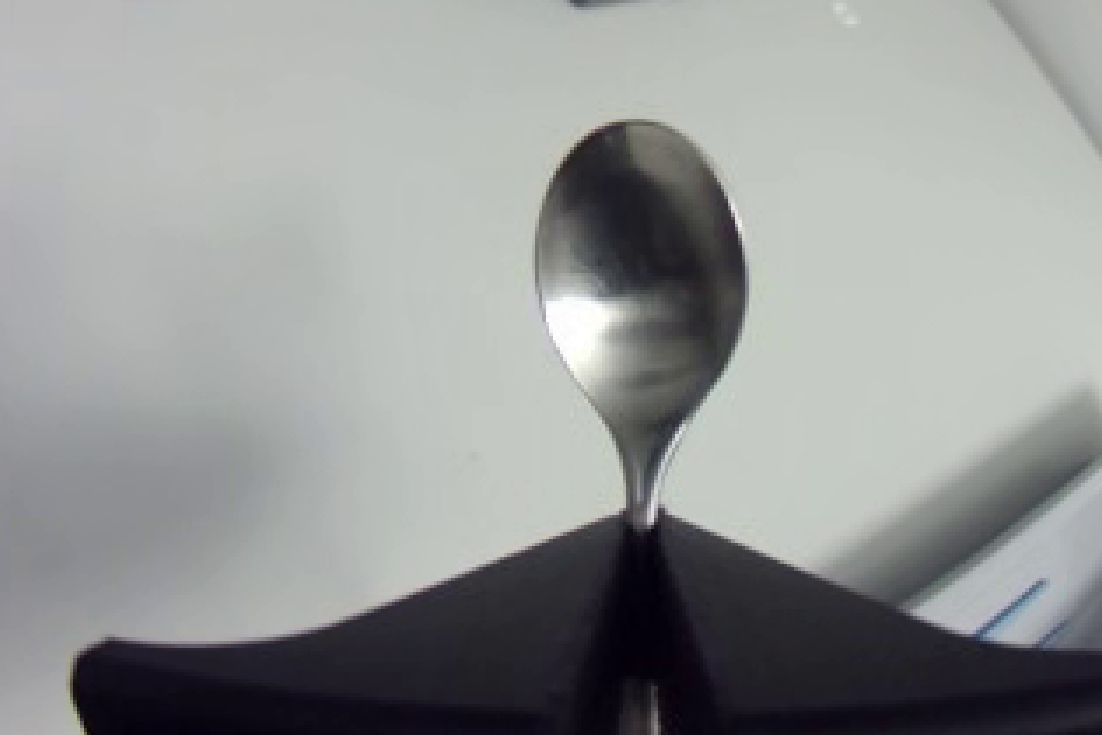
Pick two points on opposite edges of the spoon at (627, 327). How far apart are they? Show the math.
Real size ≈ 2.6 cm
Endpoints: (547, 327), (739, 327)
Size in the image = 739 − 547 = 192 px
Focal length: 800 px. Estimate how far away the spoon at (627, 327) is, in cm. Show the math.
Distance from the camera = focal length × real size ÷ size in the image = 800 × 2.6 ÷ 192 = 10.8 cm
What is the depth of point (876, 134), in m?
0.41
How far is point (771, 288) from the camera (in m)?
0.32
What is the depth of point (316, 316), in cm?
22.1
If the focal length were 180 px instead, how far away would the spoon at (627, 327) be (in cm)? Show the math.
Distance from the camera = focal length × real size ÷ size in the image = 180 × 2.6 ÷ 192 = 2.4 cm
